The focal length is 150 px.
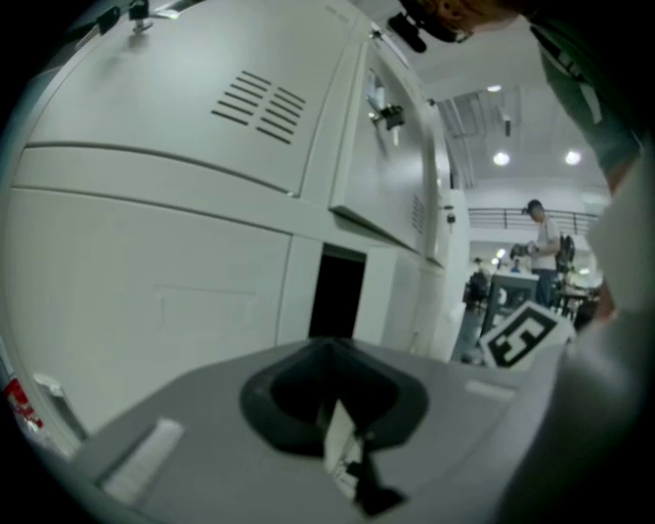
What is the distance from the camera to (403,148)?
0.213 meters

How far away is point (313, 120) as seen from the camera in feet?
0.372

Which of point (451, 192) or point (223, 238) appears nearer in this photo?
point (223, 238)

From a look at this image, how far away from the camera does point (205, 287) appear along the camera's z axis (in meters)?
0.082

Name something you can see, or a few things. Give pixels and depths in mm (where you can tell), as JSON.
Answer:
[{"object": "vented door", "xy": [206, 113]}, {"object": "open door", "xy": [379, 153], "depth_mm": 163}]

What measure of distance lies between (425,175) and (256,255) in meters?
0.379

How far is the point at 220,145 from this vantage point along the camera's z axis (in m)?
0.075

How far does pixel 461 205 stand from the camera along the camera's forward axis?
505 mm

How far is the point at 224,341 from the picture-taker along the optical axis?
0.091 meters

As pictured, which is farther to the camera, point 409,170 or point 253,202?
point 409,170

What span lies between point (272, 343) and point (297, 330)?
0.024m

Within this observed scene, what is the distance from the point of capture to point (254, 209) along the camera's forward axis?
97 millimetres

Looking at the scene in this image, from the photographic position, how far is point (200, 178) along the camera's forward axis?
72mm

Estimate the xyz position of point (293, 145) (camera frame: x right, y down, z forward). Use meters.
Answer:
(-0.029, -0.095, 0.106)

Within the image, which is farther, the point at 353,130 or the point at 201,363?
the point at 353,130

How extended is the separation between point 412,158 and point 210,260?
0.345 meters

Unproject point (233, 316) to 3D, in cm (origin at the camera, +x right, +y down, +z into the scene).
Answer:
(-6.6, 3.8, 9.5)

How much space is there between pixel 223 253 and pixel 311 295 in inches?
3.07
